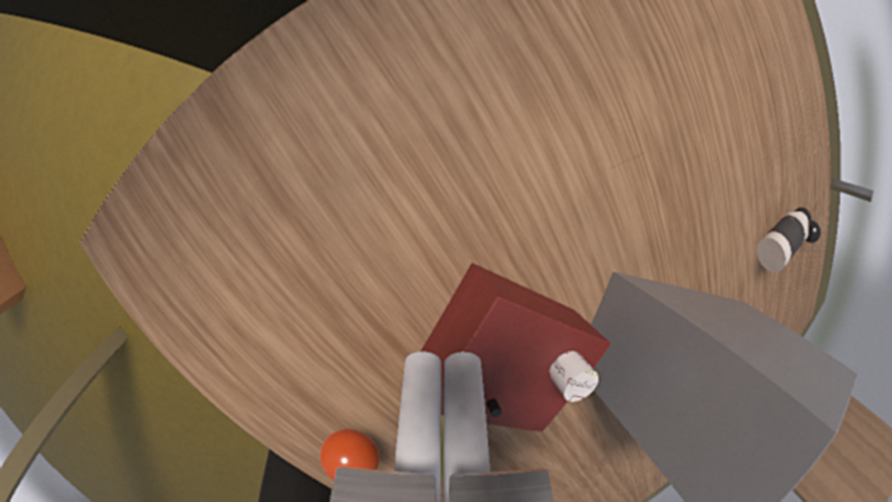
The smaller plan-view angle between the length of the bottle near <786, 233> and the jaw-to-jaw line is 23 deg.
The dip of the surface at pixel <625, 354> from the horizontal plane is 90 deg.
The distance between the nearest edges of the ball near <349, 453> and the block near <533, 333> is 6.5 cm.
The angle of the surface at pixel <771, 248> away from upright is 0 deg.
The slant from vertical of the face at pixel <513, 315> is 90 deg.
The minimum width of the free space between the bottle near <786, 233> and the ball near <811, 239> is 6.2 cm.
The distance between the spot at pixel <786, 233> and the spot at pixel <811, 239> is 16.1 cm.
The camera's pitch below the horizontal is 68 deg.
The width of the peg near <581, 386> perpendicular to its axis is 2.1 cm.
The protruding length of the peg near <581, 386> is 1.8 cm.
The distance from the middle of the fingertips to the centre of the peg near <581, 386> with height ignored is 9.4 cm.
